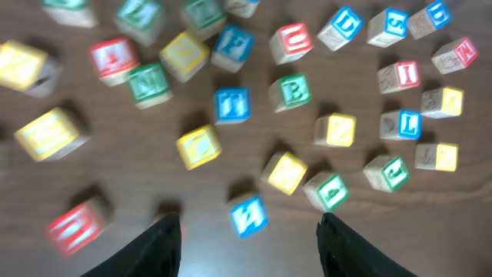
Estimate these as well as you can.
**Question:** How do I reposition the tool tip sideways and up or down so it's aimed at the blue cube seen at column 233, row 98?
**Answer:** 1.4 centimeters to the left, 0.1 centimeters up

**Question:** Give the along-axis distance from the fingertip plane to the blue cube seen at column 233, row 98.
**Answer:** Around 16.2 centimeters

